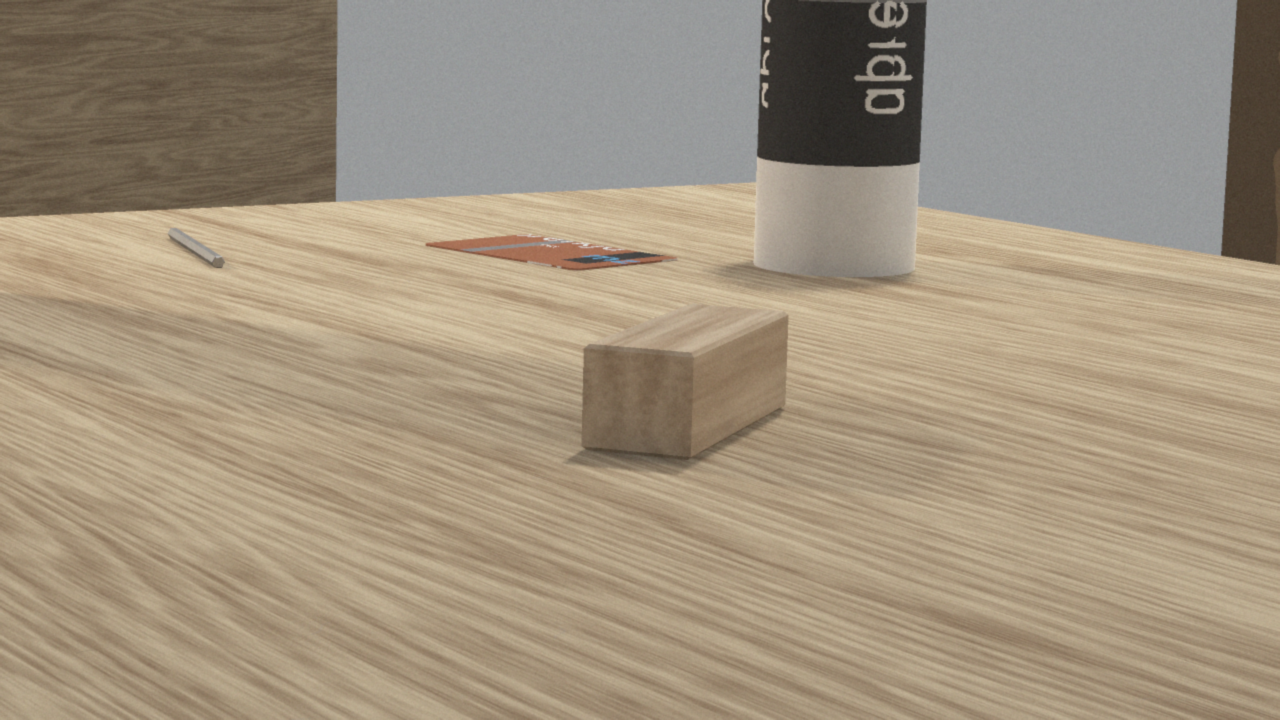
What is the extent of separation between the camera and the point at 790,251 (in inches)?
39.10

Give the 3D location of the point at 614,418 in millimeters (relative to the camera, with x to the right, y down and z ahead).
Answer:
(-6, 14, 662)

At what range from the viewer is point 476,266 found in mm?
991

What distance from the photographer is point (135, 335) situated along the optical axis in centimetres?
81.9

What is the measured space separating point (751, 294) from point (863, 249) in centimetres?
6.8

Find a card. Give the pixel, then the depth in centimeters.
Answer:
(551,252), 102.9 centimeters

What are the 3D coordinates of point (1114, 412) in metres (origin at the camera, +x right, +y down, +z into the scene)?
(0.128, 0.014, 0.736)

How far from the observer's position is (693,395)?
655 millimetres

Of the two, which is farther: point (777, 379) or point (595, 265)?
point (595, 265)

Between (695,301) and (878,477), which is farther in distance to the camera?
(695,301)

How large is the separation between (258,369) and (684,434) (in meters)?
0.162

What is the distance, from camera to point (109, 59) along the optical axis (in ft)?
17.790

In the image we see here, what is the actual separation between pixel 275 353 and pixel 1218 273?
1.309ft

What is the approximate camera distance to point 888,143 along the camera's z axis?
0.985 m

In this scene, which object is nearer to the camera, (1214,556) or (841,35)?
(1214,556)

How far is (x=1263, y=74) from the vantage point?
4032 millimetres

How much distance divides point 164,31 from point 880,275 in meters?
4.749

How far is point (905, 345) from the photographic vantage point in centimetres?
83.9
